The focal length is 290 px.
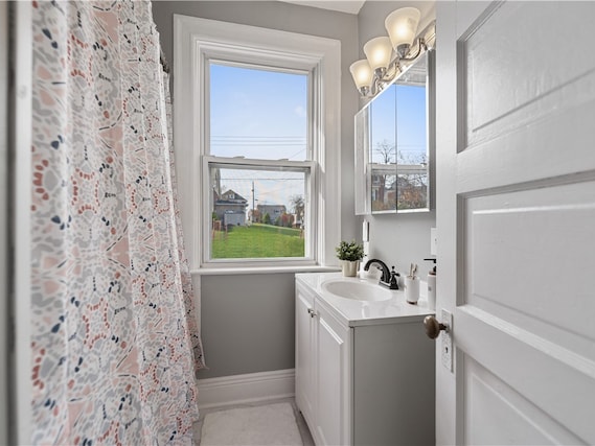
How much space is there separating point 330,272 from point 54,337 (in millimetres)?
1658

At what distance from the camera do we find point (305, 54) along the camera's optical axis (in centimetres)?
204

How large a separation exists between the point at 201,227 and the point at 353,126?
4.13 ft

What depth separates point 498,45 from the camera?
22.6 inches

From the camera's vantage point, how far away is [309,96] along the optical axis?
85.6 inches

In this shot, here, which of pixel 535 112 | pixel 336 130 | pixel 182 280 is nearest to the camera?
pixel 535 112

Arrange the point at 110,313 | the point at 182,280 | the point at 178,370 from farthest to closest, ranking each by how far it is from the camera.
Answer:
the point at 182,280 > the point at 178,370 > the point at 110,313

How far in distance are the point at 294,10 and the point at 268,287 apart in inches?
74.6

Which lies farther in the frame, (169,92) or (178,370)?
(169,92)

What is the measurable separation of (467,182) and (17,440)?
955 millimetres

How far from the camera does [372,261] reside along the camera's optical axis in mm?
1696

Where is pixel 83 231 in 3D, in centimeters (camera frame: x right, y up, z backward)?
(-42, -2, -59)

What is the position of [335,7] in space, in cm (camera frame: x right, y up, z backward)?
(26, 150, -205)

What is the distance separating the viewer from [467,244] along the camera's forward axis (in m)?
0.67

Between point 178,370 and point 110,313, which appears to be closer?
point 110,313

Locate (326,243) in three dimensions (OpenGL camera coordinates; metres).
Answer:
(0.21, -0.15, -2.06)

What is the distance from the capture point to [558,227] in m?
0.45

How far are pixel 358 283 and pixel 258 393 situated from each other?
1030mm

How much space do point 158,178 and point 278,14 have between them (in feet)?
5.16

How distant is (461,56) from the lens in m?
0.69

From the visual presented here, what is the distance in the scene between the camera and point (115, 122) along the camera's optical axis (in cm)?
71

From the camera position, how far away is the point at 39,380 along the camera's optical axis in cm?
46
